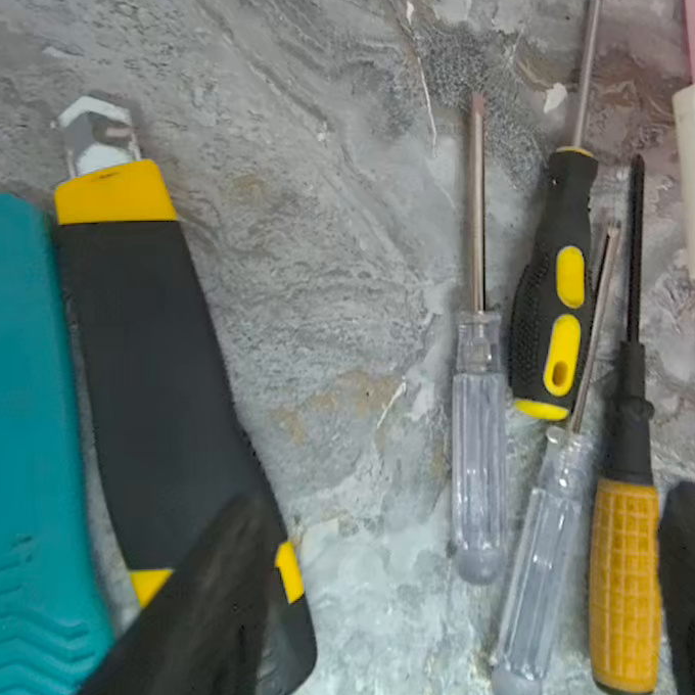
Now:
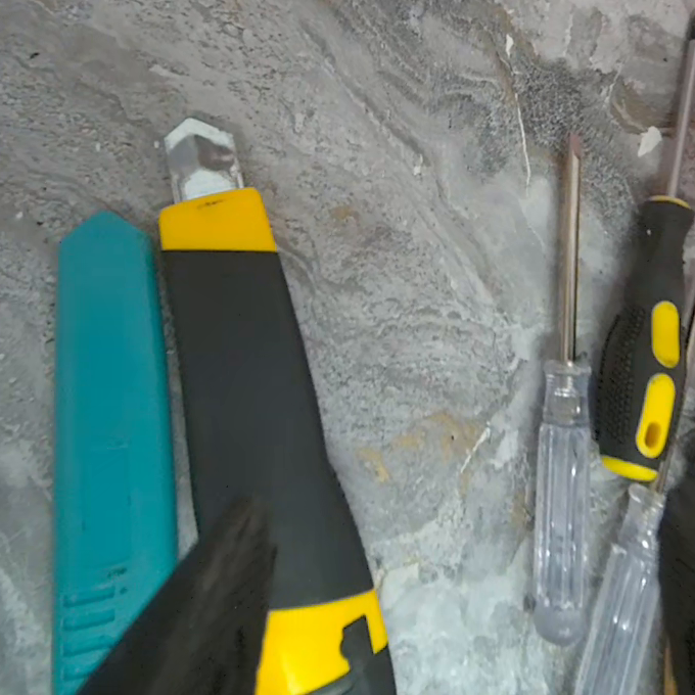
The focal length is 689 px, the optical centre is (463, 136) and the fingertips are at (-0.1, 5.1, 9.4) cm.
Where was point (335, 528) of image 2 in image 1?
[246, 485]
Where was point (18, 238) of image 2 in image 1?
out of view
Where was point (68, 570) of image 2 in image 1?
out of view
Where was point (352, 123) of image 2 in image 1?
[253, 94]
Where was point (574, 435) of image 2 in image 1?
[486, 382]
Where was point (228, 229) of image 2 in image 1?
[125, 200]
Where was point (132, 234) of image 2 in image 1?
[29, 213]
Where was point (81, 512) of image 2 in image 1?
out of view
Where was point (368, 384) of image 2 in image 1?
[279, 347]
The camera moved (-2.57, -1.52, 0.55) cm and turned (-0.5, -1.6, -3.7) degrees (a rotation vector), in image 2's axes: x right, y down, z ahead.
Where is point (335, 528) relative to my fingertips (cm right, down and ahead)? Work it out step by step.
Match in image 1: (246, 485)
Lens distortion: small
Without the rotation = (246, 485) rotated by (0.5, 1.6, 3.7) degrees = (246, 461)
Parallax in x = 246 - 335 = -89 px
Pixels from centre = 246 - 463 = -217 px
Depth = (focal length * move right - pixels from centre * move ahead) / parallax = (689 * (-2.57) - (-217) * 0.55) / (-89) = (-1770.73 - (-119.35)) / (-89) = -1651.38 / (-89) = 18.6 cm
Right of the camera ~ -3.4 cm
Down from the camera ~ 9.9 cm
From the fingertips = (right, down, depth) - fingertips = (-3.4, 9.9, 18.6) - (-0.1, 5.1, 9.4) = (-3.3, 4.8, 9.2) cm
Would the fingertips close on that exact spot? no
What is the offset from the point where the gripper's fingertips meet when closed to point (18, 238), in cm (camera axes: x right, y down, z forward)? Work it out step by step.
Match in image 1: out of view, so can't triangulate
Depth by eye ~ 19.1 cm
Right of the camera ~ -12.3 cm
Down from the camera ~ 2.6 cm
From the fingertips = (right, down, depth) - fingertips = (-12.3, 2.6, 19.1) - (-0.1, 5.1, 9.4) = (-12.2, -2.5, 9.7) cm
Would the fingertips close on that exact spot? no
